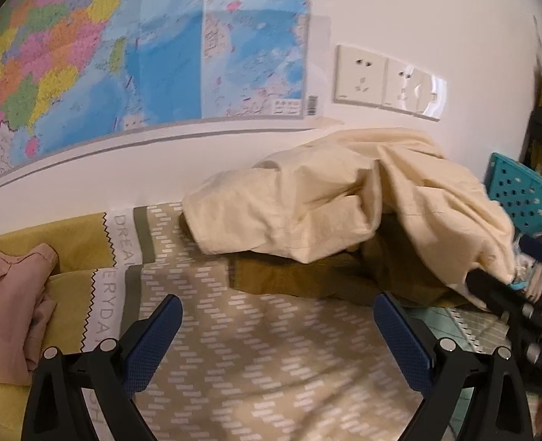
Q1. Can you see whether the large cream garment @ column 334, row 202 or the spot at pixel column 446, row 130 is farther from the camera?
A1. The spot at pixel column 446, row 130

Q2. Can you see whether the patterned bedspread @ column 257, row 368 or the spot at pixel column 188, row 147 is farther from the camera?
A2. The spot at pixel column 188, row 147

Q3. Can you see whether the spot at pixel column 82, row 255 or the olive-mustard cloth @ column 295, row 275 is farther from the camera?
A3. The spot at pixel column 82, row 255

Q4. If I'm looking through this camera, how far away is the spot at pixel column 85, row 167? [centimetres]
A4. 26.2 cm

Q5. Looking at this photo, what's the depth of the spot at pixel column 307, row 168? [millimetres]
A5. 177 mm

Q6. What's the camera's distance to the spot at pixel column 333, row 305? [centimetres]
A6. 23.5 cm

